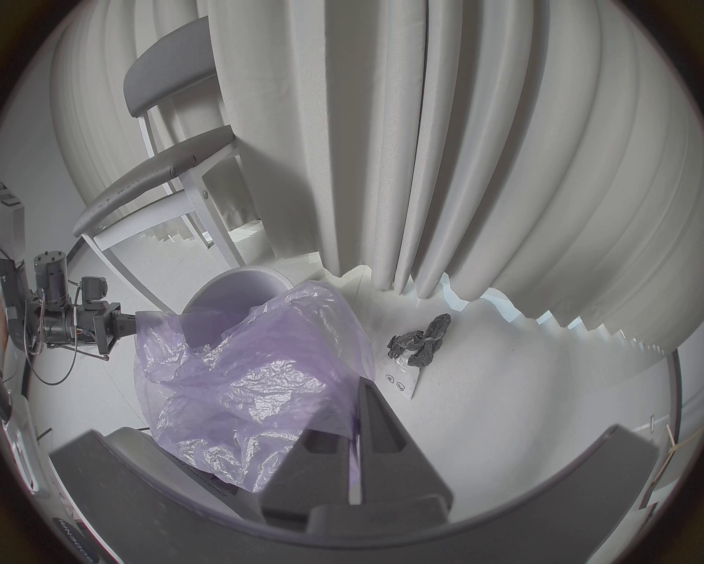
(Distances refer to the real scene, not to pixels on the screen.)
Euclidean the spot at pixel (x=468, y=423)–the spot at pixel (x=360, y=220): 57.4 cm.
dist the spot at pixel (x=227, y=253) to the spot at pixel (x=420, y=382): 51.9 cm.
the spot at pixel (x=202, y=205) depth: 24.2 cm.
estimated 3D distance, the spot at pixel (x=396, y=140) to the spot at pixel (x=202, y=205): 32.5 cm.
